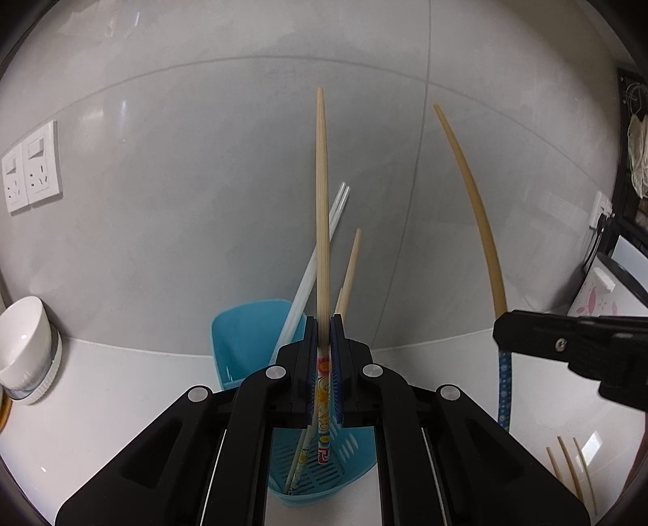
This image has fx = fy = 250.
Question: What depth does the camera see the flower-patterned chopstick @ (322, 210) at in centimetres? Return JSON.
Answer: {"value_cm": 13.1}

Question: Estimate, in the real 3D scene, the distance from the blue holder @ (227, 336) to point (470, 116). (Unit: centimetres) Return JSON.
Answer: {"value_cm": 32.0}

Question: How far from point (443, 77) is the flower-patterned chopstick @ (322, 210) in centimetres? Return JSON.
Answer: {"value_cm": 19.1}

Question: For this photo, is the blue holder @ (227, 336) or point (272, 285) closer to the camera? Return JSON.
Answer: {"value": "blue holder @ (227, 336)"}

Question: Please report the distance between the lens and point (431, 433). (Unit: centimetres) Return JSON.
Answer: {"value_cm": 6.1}

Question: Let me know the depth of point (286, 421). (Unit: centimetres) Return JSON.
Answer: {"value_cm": 6.6}

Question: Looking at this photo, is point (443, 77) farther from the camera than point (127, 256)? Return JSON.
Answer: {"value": false}

